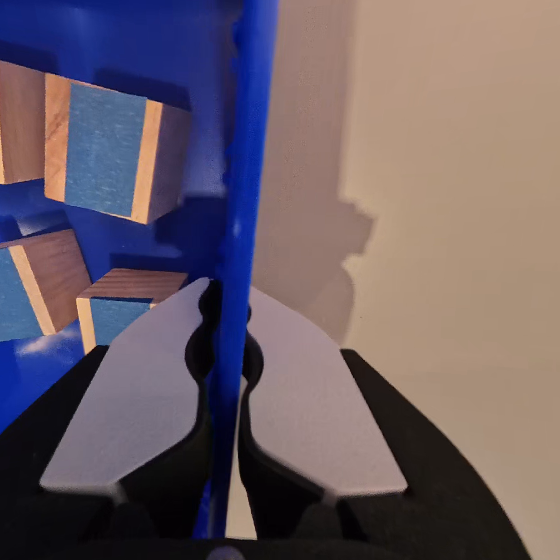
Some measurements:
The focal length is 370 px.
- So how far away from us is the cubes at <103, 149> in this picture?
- approx. 12.0 centimeters
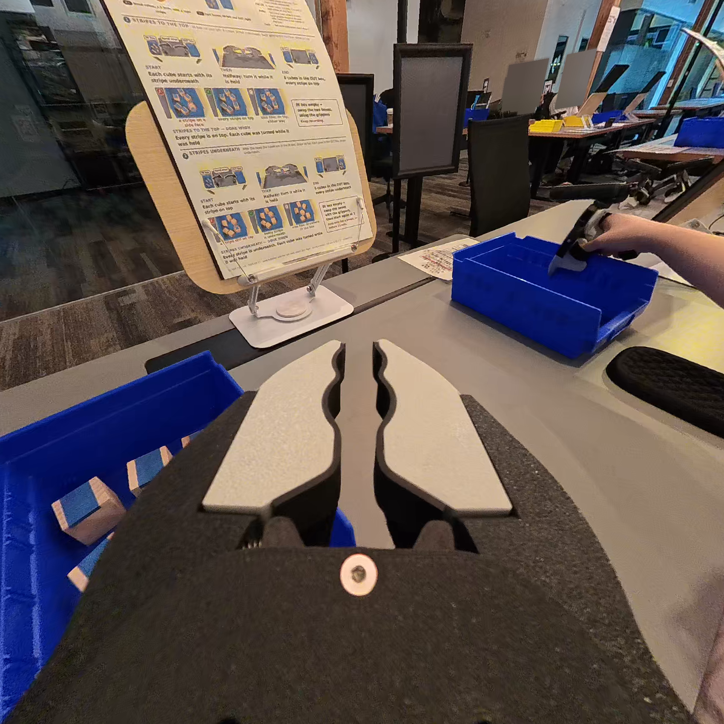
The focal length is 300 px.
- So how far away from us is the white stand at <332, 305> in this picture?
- approx. 65.1 centimeters
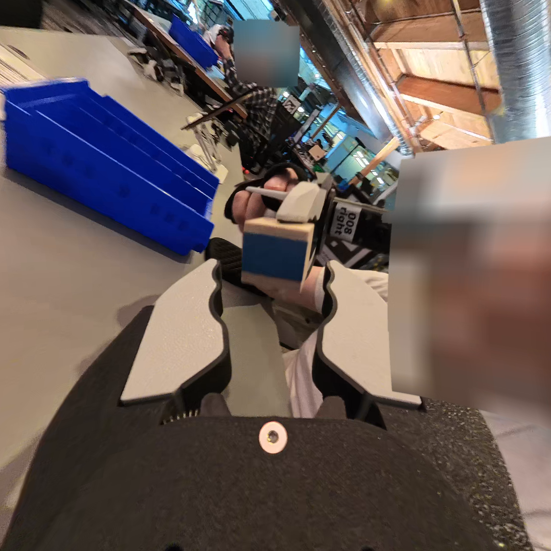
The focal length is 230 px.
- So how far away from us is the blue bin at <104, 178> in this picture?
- approx. 33.5 centimeters
